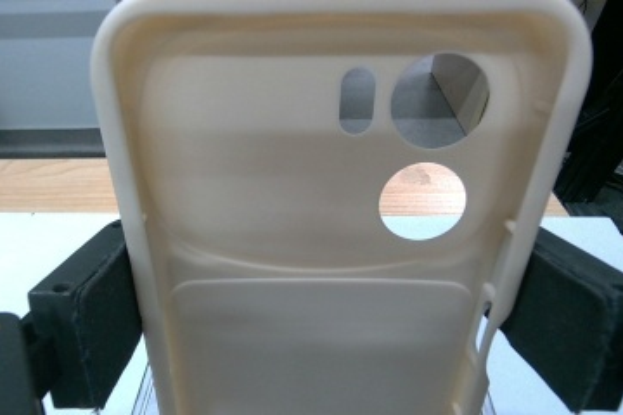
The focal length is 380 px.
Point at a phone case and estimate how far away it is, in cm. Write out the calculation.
Position in the image: (340, 227)
Edges: (120, 207), (544, 207)
Apparent span = 544 − 120 = 424 px
Real span ≈ 7.5 cm
Distance = focal length × real span / apparent span = 380 × 7.5 / 424 = 6.7 cm
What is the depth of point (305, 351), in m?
0.08
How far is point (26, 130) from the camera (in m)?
1.43
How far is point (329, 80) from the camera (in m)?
0.06
